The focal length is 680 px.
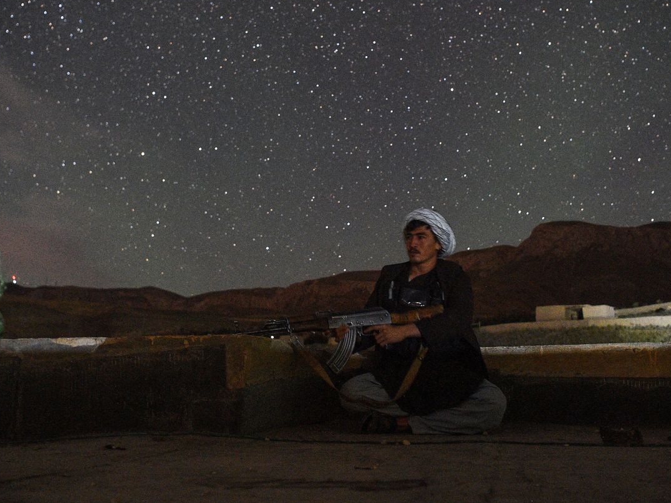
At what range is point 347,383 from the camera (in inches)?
172

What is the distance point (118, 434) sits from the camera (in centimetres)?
373

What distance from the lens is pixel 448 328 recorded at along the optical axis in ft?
13.4

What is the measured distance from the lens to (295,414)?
450cm

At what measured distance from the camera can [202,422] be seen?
3762 mm

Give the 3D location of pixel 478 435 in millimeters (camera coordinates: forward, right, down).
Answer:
(3951, 822, 1059)

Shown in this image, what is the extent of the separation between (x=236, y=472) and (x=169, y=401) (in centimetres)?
143

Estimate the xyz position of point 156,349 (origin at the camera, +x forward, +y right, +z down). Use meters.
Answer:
(3.92, -1.02, 0.56)

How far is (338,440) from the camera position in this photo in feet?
12.1

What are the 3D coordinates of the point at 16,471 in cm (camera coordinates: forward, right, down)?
(255, -117, 81)

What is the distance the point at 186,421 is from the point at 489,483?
6.61 ft

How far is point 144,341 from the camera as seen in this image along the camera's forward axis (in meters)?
3.96

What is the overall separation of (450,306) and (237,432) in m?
1.52

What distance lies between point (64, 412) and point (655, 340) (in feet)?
83.5

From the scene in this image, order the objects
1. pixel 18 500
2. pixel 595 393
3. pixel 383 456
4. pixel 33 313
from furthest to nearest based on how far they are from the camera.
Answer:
pixel 33 313 > pixel 595 393 > pixel 383 456 > pixel 18 500

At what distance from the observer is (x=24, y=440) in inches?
149

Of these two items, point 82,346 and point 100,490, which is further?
point 82,346

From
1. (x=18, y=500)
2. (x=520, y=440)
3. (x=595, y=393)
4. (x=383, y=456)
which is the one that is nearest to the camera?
(x=18, y=500)

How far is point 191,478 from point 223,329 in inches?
1186

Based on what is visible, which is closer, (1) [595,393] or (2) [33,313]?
(1) [595,393]

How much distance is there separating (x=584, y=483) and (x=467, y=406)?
6.06ft

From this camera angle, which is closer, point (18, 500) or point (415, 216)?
point (18, 500)

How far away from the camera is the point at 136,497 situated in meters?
2.03
